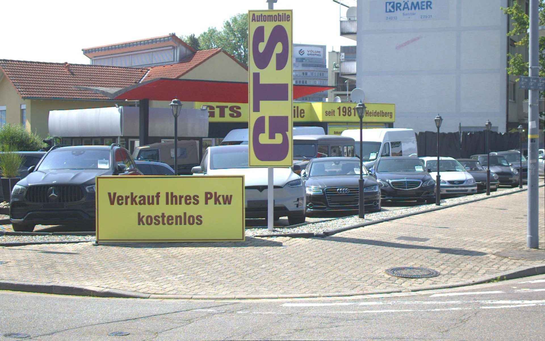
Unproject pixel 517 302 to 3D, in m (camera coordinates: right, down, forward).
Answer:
(2.69, 1.47, 10.58)

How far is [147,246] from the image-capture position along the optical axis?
15384 millimetres

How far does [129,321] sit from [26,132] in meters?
40.2

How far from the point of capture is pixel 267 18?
16.1 m

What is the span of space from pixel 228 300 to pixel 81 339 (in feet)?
10.3

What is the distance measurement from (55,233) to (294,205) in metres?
4.43

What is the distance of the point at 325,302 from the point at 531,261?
3844 mm

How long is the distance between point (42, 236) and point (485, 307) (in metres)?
9.27

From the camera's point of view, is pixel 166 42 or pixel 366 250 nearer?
pixel 366 250

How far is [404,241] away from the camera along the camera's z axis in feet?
50.3

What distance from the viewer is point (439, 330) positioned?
29.3 ft

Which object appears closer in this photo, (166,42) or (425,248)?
(425,248)

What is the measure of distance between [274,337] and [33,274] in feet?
17.1

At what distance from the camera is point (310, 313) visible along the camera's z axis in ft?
33.4

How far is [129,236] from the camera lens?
51.1 feet

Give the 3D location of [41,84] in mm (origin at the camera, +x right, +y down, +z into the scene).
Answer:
(-12670, -4552, 53839)

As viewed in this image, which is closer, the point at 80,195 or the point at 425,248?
the point at 425,248

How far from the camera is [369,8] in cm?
6582

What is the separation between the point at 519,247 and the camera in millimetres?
15121

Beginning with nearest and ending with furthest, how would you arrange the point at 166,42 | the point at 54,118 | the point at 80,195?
the point at 80,195
the point at 54,118
the point at 166,42

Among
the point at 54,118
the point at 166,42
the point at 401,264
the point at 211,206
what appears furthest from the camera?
the point at 166,42

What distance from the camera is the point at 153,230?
15560 mm

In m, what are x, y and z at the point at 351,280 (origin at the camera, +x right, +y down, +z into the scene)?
(1.04, 1.45, 12.58)
